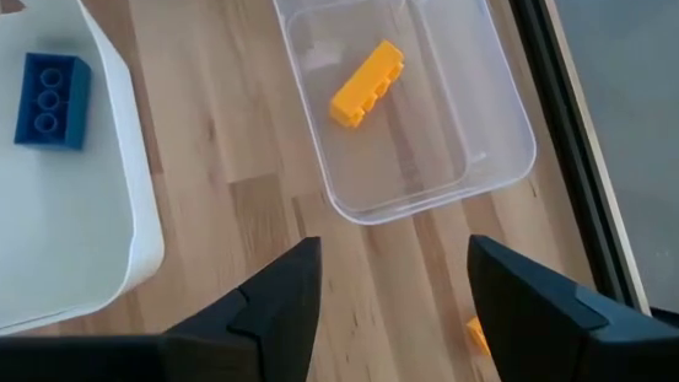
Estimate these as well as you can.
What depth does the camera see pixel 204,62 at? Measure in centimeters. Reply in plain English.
It's roughly 32 centimetres from the lens.

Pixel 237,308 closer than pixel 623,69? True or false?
True.

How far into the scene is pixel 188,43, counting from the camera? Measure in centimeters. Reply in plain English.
It's roughly 32 centimetres from the lens.

